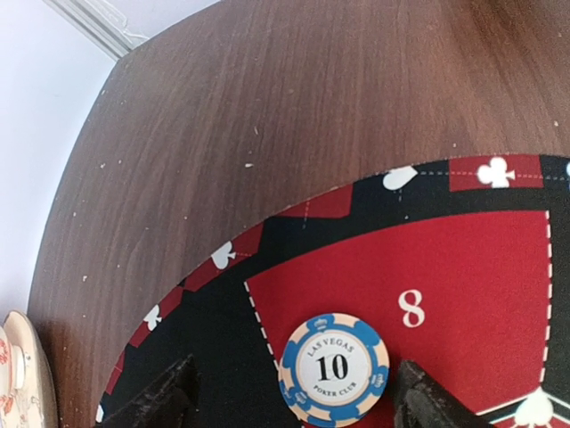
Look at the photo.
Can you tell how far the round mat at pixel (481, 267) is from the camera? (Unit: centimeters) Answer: Roughly 9.5 cm
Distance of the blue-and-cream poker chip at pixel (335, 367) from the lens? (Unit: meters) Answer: Roughly 0.097 m
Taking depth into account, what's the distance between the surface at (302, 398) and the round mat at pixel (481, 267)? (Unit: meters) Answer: Roughly 0.081 m
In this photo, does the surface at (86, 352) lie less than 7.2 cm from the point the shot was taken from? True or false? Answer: False
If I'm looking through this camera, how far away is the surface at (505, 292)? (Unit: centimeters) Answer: Roughly 8.8 cm
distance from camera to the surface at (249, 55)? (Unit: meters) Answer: Roughly 0.205 m
